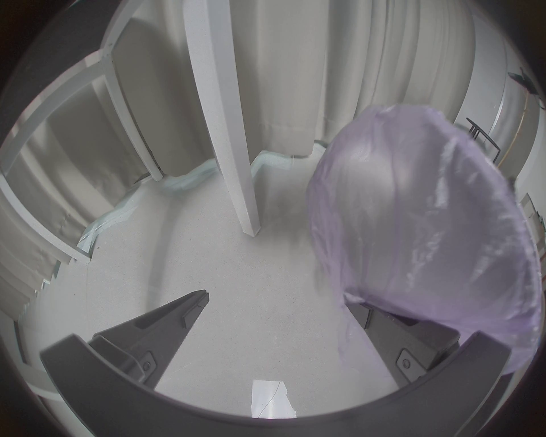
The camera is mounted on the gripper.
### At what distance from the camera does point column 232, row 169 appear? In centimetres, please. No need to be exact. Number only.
15

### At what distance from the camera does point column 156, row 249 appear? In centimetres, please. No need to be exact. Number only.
26

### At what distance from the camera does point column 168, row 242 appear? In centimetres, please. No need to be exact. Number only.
27

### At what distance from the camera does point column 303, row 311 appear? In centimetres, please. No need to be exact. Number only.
20

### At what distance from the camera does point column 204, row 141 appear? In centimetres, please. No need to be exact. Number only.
34

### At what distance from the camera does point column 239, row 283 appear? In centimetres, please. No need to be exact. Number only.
23

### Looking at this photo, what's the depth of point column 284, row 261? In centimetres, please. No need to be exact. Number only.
25

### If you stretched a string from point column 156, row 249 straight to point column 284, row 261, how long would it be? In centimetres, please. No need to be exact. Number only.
27

